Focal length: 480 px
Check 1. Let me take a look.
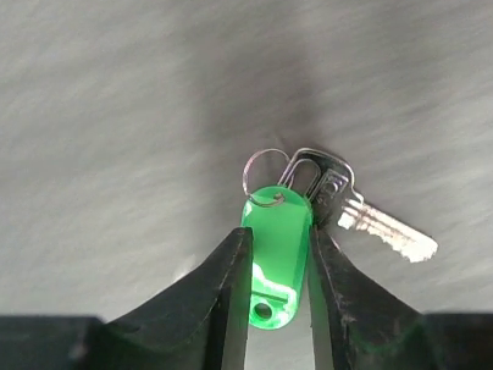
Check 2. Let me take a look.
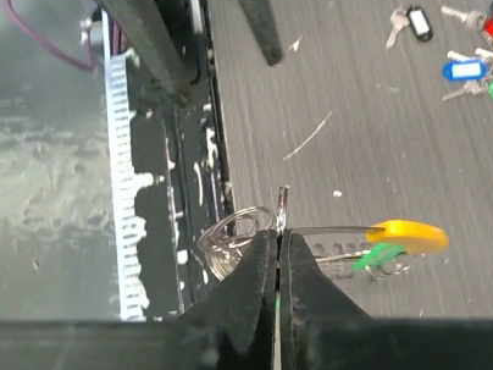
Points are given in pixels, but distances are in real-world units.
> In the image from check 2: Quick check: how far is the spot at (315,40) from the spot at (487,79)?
That's roughly 8.0 inches.
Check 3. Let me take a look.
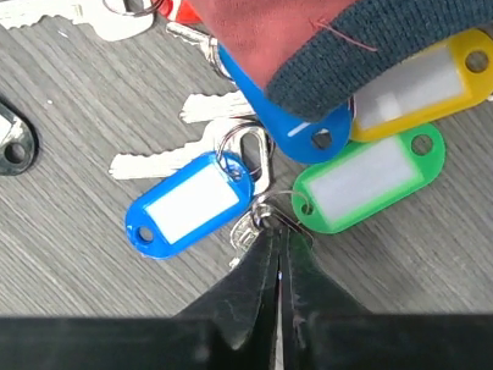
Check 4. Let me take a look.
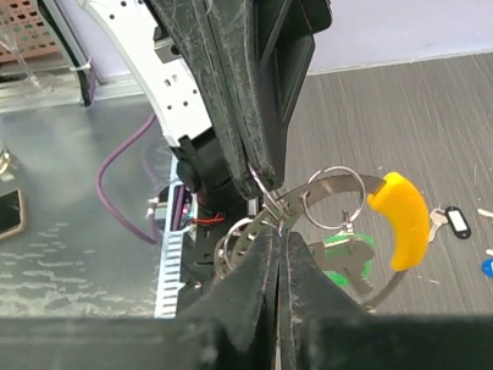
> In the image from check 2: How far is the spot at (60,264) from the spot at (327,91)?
I'd say 14.2 inches.
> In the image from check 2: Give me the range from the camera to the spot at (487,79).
It's about 20.3 inches away.
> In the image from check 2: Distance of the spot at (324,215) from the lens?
20.3 inches or so.
